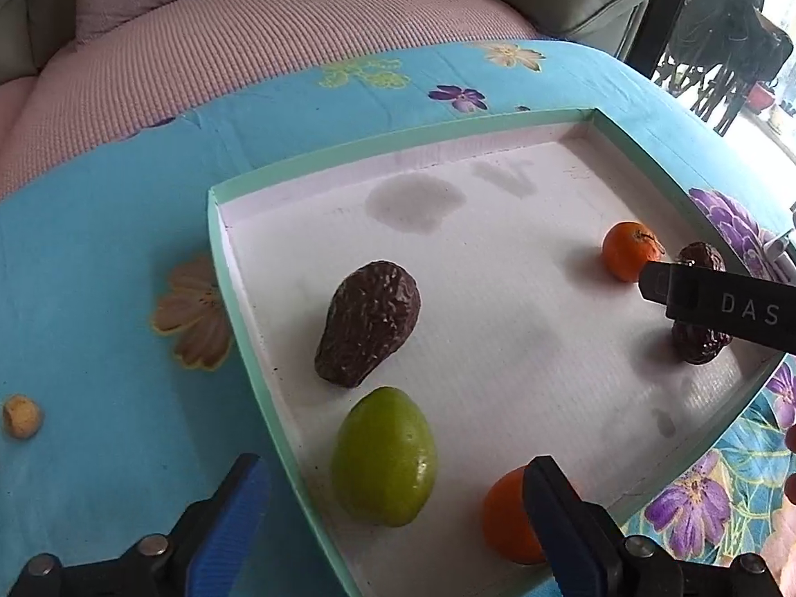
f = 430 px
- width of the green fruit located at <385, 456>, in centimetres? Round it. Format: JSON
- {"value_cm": 4}
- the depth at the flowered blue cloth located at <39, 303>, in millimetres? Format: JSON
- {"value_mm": 199}
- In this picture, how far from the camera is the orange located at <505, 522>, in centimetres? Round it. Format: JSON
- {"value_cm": 14}
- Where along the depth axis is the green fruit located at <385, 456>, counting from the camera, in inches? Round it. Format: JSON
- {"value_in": 5}
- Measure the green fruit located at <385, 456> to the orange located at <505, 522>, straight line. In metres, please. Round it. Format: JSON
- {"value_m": 0.05}
